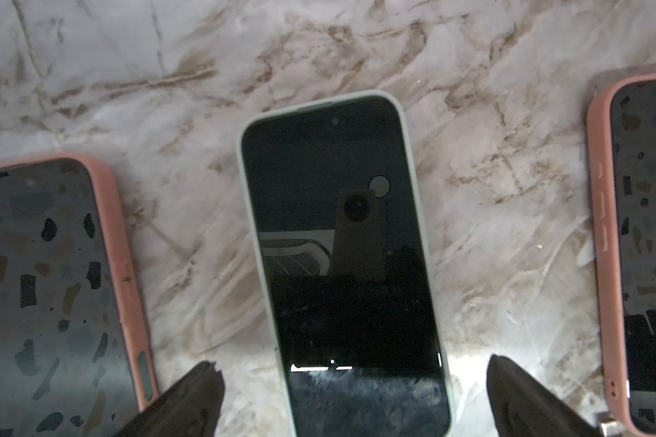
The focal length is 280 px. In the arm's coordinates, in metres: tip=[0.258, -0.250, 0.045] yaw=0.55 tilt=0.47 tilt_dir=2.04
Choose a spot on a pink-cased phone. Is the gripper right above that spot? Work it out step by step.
Pink-cased phone: at (598, 115)
Spot straight below the gripper: (352, 341)
Gap right in the image ≈ 0.107 m
Gap up in the image ≈ 0.090 m
Image right, in the arm's axes = (cos(yaw), sin(yaw)) = (cos(0.55), sin(0.55)) = (0.853, 0.523)
Image up, in the arm's axes = (-sin(yaw), cos(yaw)) = (-0.523, 0.853)
Move = gap right × image right + gap up × image up = 0.107 × (0.853, 0.523) + 0.090 × (-0.523, 0.853) = (0.044, 0.133) m
Target = tip + move = (0.258, -0.250) + (0.044, 0.133) = (0.302, -0.117) m
Length of the move = √(0.044² + 0.133²) = 0.140 m
Lined up (within 0.02 m)? 0.140 ≥ 0.02, so no
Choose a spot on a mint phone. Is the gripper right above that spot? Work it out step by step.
Mint phone: at (324, 154)
Spot straight below the gripper: (352, 341)
Gap right in the image ≈ -0.011 m
Gap up in the image ≈ 0.075 m
Image right, in the arm's axes = (cos(yaw), sin(yaw)) = (cos(0.55), sin(0.55)) = (0.853, 0.523)
Image up, in the arm's axes = (-sin(yaw), cos(yaw)) = (-0.523, 0.853)
Move = gap right × image right + gap up × image up = -0.011 × (0.853, 0.523) + 0.075 × (-0.523, 0.853) = (-0.049, 0.058) m
Target = tip + move = (0.258, -0.250) + (-0.049, 0.058) = (0.209, -0.192) m
Length of the move = √((-0.049)² + 0.058²) = 0.076 m
Lined up (within 0.02 m)? 0.076 ≥ 0.02, so no
